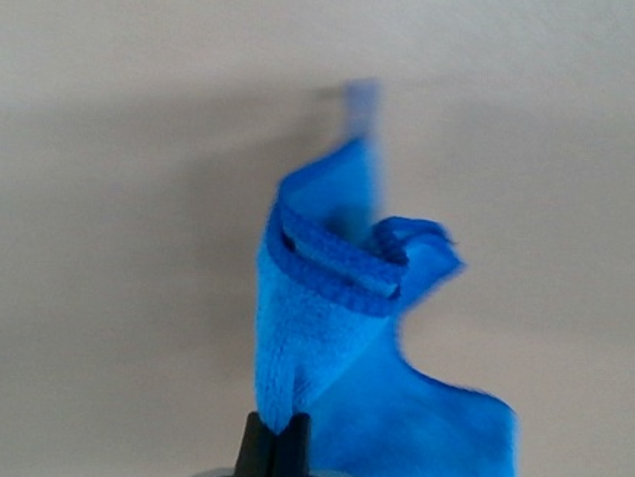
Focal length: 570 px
Camera-to-spot at pixel [446, 438] range?
Answer: ~17.0 cm.
What distance separates the spot at pixel [402, 213] from the spot at pixel [446, 438]?
Answer: ~20.8 cm.
What is the distance between the camera and the spot at pixel [59, 59]?
Answer: ~34.5 cm.
Is the camera more than 20 cm away from the spot at pixel [184, 184]?
Answer: Yes.
Could you estimate how far the spot at pixel [436, 104] is from the camera?
Answer: ~34.1 cm.
Depth reading at the spot at pixel [383, 235]?
Answer: ~18.6 cm.
